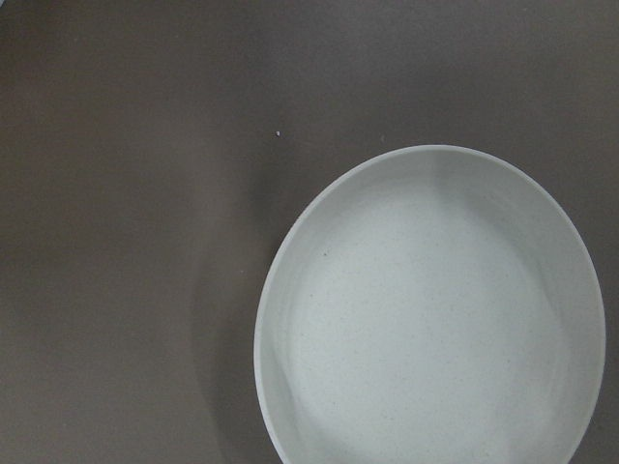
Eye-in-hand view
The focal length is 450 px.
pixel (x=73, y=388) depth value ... 8.3 inches
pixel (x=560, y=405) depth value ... 10.4 inches
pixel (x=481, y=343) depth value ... 10.4 inches
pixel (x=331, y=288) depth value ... 9.6 inches
